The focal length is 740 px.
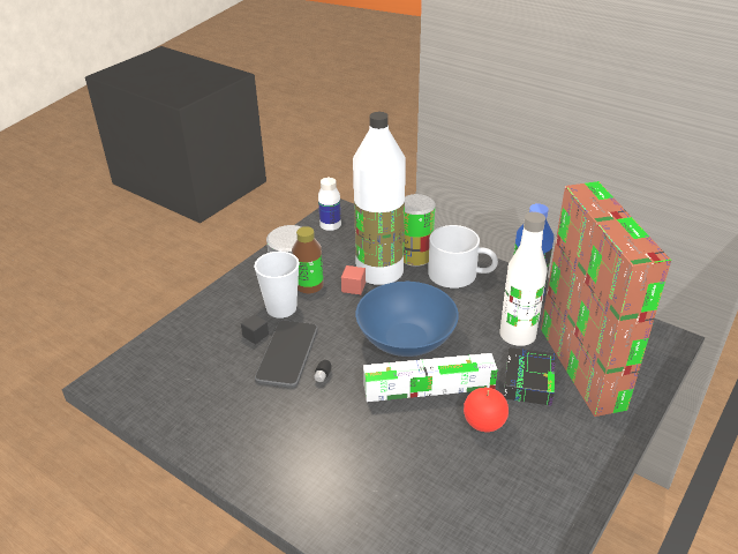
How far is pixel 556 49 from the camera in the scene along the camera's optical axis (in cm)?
149.0

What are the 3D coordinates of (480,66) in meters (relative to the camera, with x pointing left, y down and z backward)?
(-0.242, -0.458, -1.614)

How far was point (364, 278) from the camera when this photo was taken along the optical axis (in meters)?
1.337

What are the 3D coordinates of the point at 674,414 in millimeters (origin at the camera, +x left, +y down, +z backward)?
(-734, 332, -1786)

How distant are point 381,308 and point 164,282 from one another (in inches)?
61.92

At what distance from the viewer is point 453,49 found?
1632 mm

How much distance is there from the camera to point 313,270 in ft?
4.267

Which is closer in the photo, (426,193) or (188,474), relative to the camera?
(188,474)

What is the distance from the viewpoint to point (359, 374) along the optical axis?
116.8cm

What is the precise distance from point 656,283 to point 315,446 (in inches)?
20.21

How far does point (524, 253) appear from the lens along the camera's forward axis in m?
1.122

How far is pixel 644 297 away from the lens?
0.960 metres

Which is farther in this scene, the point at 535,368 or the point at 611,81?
the point at 611,81

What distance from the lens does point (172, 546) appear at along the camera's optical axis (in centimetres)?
181.2

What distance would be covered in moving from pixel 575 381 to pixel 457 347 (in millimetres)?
194

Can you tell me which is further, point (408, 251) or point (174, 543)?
point (174, 543)

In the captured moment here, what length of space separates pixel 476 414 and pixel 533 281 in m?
0.231
